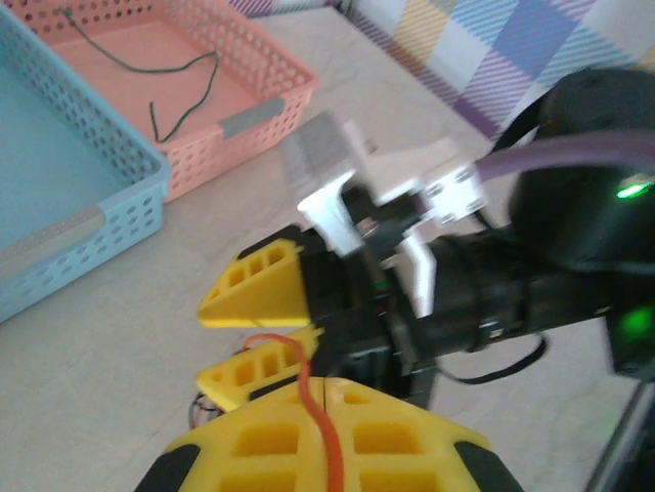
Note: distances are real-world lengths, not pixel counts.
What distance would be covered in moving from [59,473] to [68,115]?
31.3 cm

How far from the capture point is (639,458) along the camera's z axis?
0.36 m

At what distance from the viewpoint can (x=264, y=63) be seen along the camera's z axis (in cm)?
47.3

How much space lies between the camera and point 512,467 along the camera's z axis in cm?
33.5

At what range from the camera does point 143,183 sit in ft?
0.97

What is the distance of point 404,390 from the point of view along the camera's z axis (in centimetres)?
16.0

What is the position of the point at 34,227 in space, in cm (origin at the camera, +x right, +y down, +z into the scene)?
(-24.6, -1.7, 34.0)

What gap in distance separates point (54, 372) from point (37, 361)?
0.02 m

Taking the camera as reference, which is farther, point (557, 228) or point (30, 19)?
point (30, 19)

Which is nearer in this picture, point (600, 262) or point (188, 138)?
point (600, 262)

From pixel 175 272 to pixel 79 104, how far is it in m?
0.17

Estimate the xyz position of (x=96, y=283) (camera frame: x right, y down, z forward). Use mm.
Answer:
(-187, 30, 332)

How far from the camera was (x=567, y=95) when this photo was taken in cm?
14.4

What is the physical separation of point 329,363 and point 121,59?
0.50 m

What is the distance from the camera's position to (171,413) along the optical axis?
0.29 metres

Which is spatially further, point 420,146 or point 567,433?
point 420,146

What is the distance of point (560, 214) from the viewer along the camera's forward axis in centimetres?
14.9
